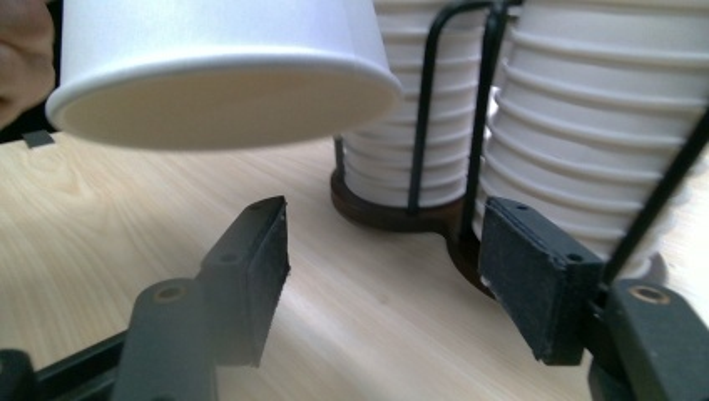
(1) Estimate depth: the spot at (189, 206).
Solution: It's 257 mm away.
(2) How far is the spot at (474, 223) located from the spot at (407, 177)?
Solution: Estimated: 47 mm.
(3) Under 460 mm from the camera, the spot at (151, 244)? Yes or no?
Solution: yes
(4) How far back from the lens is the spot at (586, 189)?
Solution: It's 143 mm away.
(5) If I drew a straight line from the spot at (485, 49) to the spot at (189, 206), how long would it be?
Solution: The distance is about 212 mm.
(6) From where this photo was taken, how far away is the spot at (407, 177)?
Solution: It's 218 mm away.
